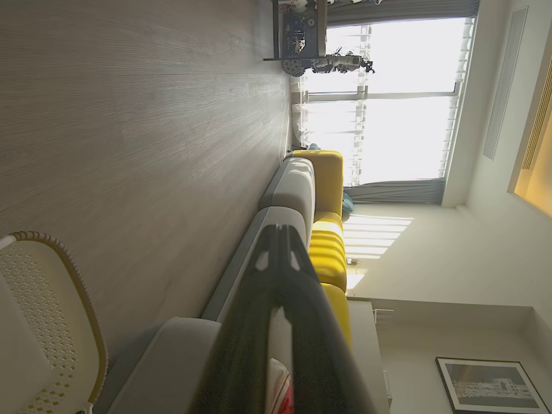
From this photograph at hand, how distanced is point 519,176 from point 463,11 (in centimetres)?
212.4

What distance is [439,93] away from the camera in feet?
12.384

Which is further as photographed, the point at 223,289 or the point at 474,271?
the point at 474,271

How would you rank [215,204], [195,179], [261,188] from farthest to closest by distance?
[261,188] > [215,204] > [195,179]

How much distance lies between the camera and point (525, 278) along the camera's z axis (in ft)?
9.145

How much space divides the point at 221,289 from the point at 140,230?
1.753 feet

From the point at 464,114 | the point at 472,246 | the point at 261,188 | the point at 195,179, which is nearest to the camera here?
the point at 195,179

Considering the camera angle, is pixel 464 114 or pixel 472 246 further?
pixel 464 114

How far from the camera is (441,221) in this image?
383.2 centimetres

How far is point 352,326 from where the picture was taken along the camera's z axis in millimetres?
2185

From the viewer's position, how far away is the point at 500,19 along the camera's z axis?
10.614ft

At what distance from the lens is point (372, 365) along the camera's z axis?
186.8 cm

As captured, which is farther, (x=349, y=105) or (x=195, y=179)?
(x=349, y=105)

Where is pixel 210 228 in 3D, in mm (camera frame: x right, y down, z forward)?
(-286, 92, 1262)

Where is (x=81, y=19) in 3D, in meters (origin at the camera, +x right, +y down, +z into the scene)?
(-0.396, -0.381, 0.566)

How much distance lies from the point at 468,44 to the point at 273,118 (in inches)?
115.16

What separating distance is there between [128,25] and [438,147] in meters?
4.347

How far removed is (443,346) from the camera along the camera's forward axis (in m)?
2.421

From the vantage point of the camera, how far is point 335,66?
10.423 ft

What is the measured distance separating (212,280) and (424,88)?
3.909 metres

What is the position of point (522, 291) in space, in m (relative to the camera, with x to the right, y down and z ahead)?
(2.353, 0.814, 2.598)

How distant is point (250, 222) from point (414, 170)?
3268 mm

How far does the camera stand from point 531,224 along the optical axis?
9.470ft
